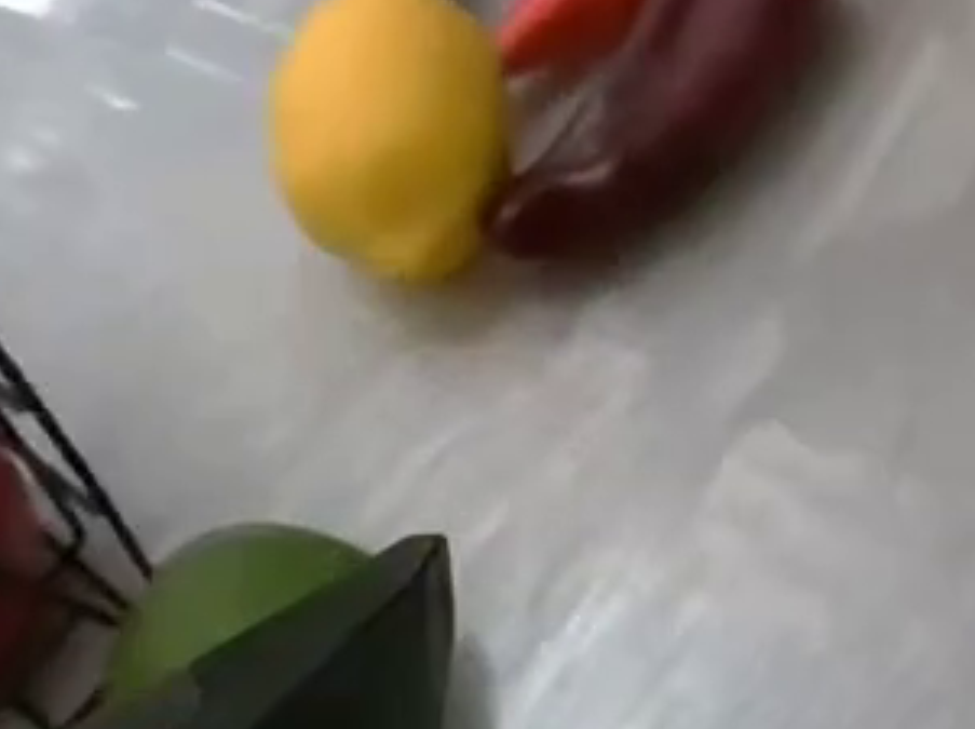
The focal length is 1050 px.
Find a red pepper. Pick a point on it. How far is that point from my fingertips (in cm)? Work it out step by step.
Where the fingertips would meet: at (726, 589), depth ≈ 11.0 cm
Red pepper: at (707, 66), depth ≈ 22.3 cm
Ahead = object depth - fingertip depth = 22.3 - 11.0 = 11.3 cm
Right of the fingertips ≈ 0.7 cm
Down from the fingertips ≈ -9.1 cm
Distance = √(ahead² + right² + down²) = √(11.3² + 0.7² + (-9.1)²) = 14.5 cm
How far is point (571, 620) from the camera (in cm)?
19.9
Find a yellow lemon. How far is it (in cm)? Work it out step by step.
Location: (393, 108)
Edge pixels: (273, 127), (506, 127)
Size in pixels = 506 - 273 = 233 px
Actual size ≈ 4.7 cm
Depth = focal length × actual size / size in pixels = 1050 × 4.7 / 233 = 21.2 cm
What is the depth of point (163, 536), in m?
0.22
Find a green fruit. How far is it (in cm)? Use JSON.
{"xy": [247, 571], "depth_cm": 17.0}
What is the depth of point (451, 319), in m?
0.24
